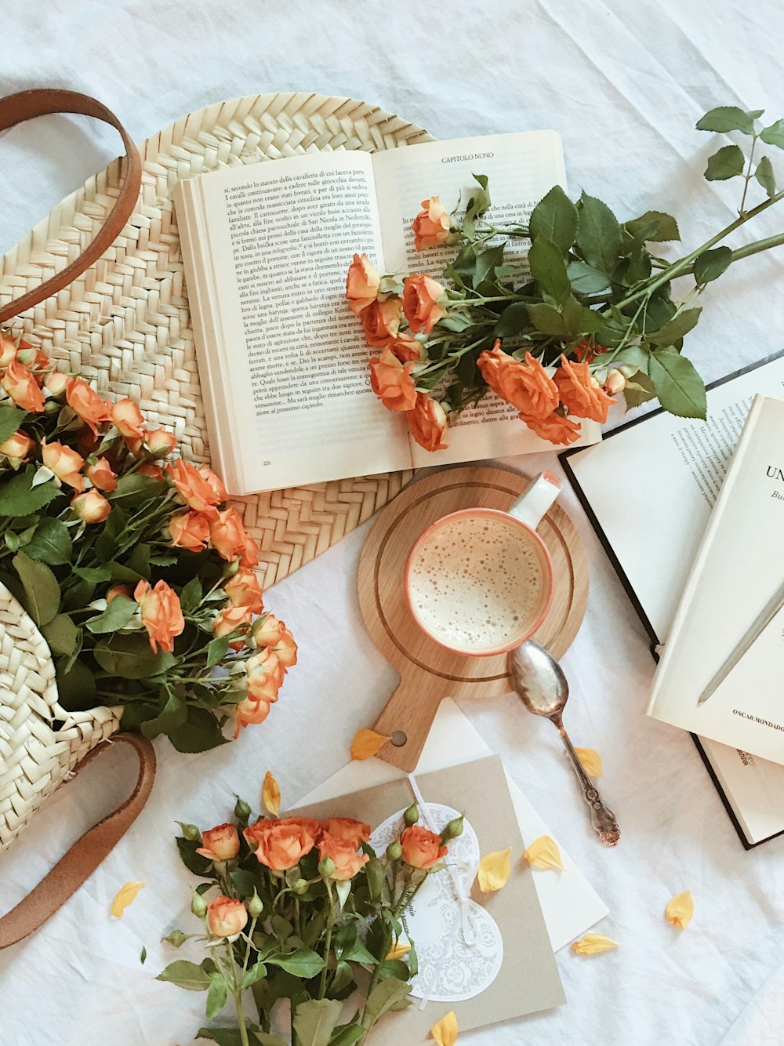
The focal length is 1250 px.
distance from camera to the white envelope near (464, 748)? I'd estimate 31.7 in.
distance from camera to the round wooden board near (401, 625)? I'd estimate 31.6 in.
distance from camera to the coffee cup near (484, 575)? I'd estimate 31.0 in.
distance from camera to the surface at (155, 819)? I'd estimate 31.2 in.
